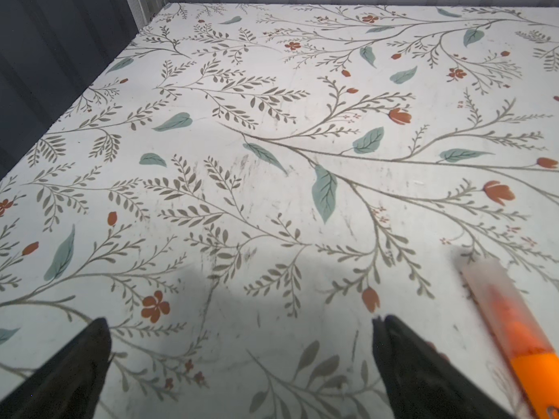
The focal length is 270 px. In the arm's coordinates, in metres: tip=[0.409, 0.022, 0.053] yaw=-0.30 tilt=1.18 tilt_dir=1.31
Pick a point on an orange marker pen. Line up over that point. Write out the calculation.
Orange marker pen: pixel (557, 401)
Going straight down, the gripper lands at: (250, 356)
Offset right in the picture ~ 0.109 m
Offset up in the picture ~ -0.018 m
Picture right, in the arm's axes = (cos(yaw), sin(yaw)) = (cos(-0.30), sin(-0.30)) = (0.955, -0.296)
Picture up, in the arm's axes = (-sin(yaw), cos(yaw)) = (0.296, 0.955)
Move = offset right * picture right + offset up * picture up = 0.109 * (0.955, -0.296) + (-0.018) * (0.296, 0.955) = (0.099, -0.049) m
Goal = tip + move = (0.409, 0.022) + (0.099, -0.049) = (0.508, -0.027) m
Distance to move = sqrt(0.099**2 + (-0.049)**2) = 0.110 m
Already lined up (within 0.02 m)? 0.110 >= 0.02, so no
